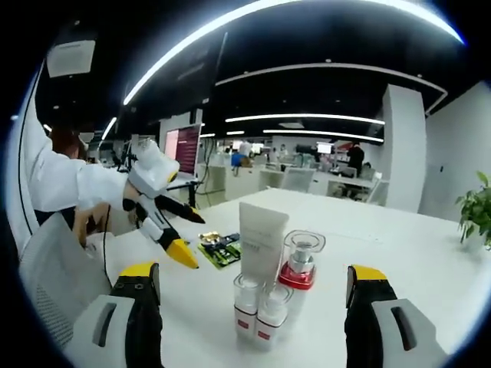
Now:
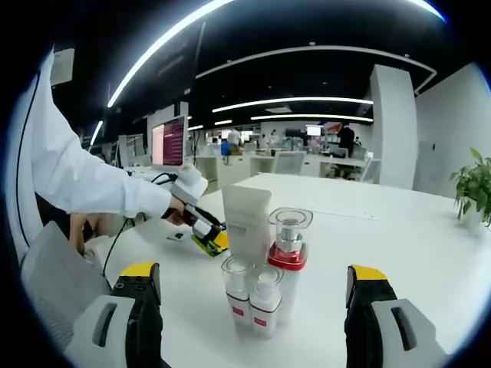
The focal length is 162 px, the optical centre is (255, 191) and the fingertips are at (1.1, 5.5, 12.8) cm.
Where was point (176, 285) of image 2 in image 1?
[180, 292]
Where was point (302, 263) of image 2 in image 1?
[311, 283]
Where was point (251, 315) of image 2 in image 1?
[255, 328]
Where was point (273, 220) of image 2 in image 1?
[288, 242]
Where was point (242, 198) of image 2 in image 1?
[259, 219]
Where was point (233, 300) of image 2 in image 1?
[240, 314]
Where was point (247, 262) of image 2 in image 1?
[259, 279]
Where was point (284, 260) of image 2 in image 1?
[294, 279]
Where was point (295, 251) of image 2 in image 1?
[305, 272]
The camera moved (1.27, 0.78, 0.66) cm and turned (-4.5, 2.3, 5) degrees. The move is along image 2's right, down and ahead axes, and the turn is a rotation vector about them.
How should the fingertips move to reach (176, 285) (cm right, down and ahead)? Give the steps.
In image 1: (180, 292)
Lens distortion: too large to triangulate
Depth by eye ≈ 23.5 cm
Right of the camera ≈ -14.5 cm
Down from the camera ≈ 17.3 cm
From the fingertips = (right, down, depth) - fingertips = (-14.5, 17.3, 23.5) - (1.1, 5.5, 12.8) = (-15.6, 11.8, 10.7) cm
Between the fingers? no
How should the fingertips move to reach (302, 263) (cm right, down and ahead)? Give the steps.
In image 1: (311, 283)
Lens distortion: too large to triangulate
Depth by eye ≈ 13.6 cm
Right of the camera ≈ 4.4 cm
Down from the camera ≈ 6.7 cm
From the fingertips = (right, down, depth) - fingertips = (4.4, 6.7, 13.6) - (1.1, 5.5, 12.8) = (3.3, 1.2, 0.8) cm
Between the fingers? maybe
